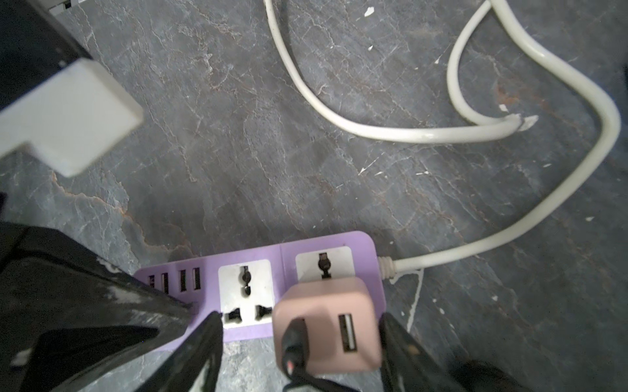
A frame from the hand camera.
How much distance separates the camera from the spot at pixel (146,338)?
~11.5 cm.

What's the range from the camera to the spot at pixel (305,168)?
~17.2 cm.

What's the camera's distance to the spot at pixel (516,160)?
~15.4 cm.

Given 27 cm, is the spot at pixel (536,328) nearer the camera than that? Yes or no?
Yes.

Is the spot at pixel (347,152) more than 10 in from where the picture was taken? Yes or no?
No.

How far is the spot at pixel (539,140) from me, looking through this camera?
~15.4 cm.

